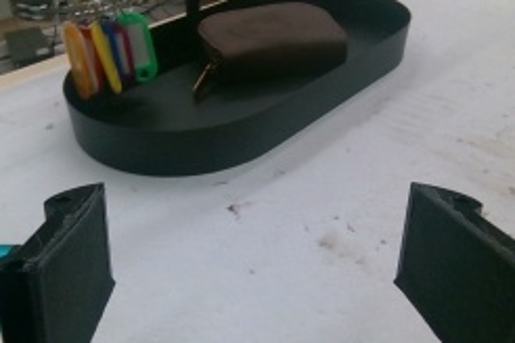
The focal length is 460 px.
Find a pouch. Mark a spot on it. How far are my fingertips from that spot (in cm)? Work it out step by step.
Where the fingertips would meet: pixel (254, 239), depth ≈ 11.4 cm
Pouch: pixel (275, 38), depth ≈ 33.5 cm
Forward = object depth - fingertip depth = 33.5 - 11.4 = 22.1 cm
Right of the fingertips ≈ 3.4 cm
Down from the fingertips ≈ -13.4 cm
Straight-line distance = √(forward² + right² + down²) = √(22.1² + 3.4² + (-13.4)²) = 26.1 cm
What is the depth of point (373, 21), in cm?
40.2
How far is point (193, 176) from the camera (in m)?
0.26
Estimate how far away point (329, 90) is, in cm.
29.4
